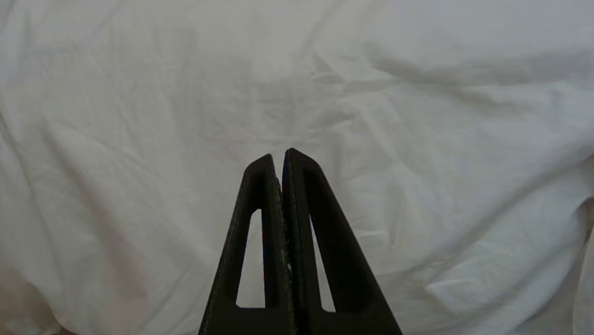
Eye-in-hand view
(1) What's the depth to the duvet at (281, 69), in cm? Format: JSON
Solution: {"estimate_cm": 41.9}
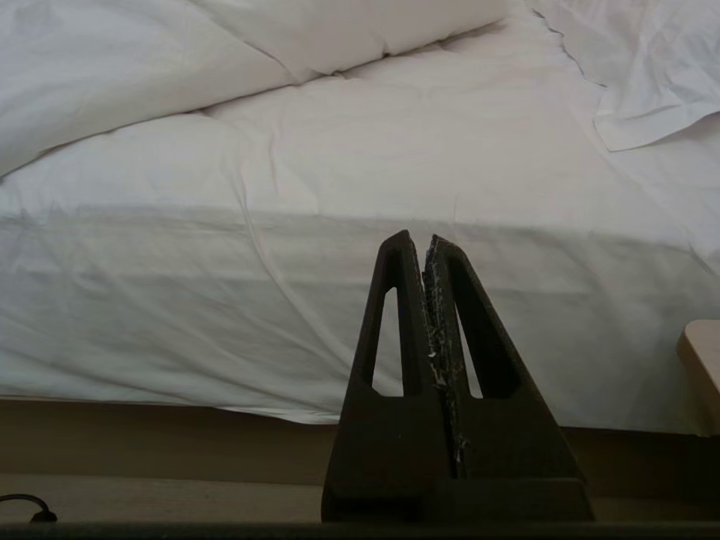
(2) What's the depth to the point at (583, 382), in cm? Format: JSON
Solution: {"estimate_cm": 42.7}
